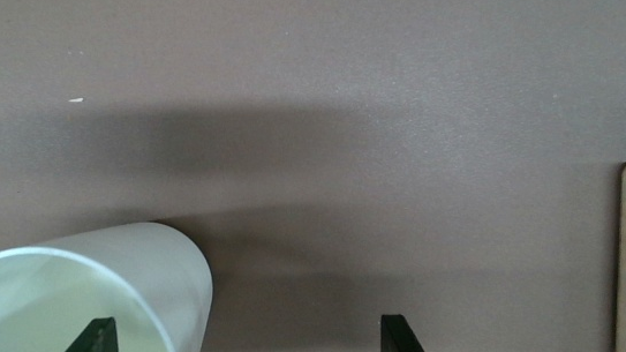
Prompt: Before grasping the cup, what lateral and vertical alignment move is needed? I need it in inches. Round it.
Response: left: 3 and up: 0

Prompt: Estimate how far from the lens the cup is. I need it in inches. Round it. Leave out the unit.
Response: 6

